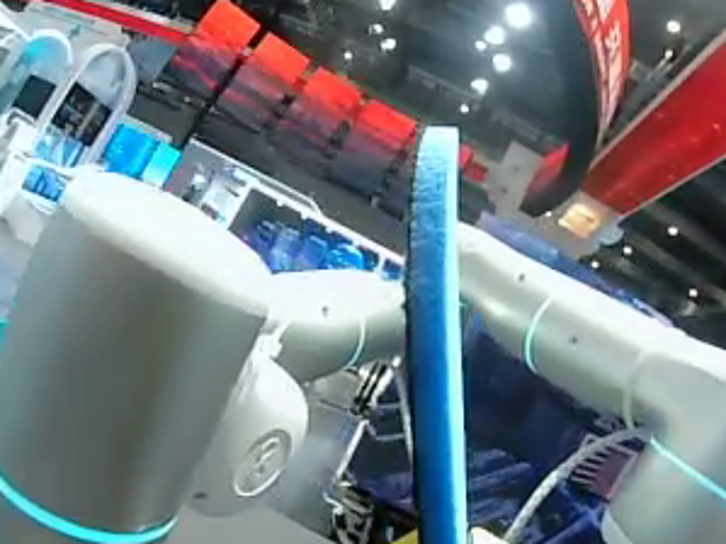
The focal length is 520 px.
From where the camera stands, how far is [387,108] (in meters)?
7.05

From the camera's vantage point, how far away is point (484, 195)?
7.20 meters

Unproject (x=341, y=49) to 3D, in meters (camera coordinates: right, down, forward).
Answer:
(-0.443, -3.228, 7.025)

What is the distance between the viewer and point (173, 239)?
0.15 metres

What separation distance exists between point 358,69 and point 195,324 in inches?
296.22

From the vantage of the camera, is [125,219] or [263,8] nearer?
[125,219]

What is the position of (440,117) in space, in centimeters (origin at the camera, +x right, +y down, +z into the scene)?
(102.2, -221.0, 705.6)

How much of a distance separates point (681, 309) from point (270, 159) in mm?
6598

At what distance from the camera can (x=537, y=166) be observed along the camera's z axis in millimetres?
6918

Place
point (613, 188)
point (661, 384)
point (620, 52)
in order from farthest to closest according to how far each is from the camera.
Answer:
point (613, 188) → point (620, 52) → point (661, 384)

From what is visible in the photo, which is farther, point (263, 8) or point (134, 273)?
point (263, 8)

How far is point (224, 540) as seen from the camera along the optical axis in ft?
2.52

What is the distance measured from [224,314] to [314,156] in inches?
284.03

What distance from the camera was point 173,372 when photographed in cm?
15.2

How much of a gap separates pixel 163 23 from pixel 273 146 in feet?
9.14

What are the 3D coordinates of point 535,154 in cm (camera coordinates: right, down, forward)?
(237.6, -173.3, 692.5)

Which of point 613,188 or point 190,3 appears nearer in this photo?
point 613,188

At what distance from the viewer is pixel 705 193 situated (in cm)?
561.5

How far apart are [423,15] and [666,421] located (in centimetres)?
630.3

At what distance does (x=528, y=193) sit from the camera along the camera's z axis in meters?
6.86

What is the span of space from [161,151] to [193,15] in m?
2.24

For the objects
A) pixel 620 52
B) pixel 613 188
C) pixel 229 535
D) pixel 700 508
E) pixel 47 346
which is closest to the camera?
pixel 47 346

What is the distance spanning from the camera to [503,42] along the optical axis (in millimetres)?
5368
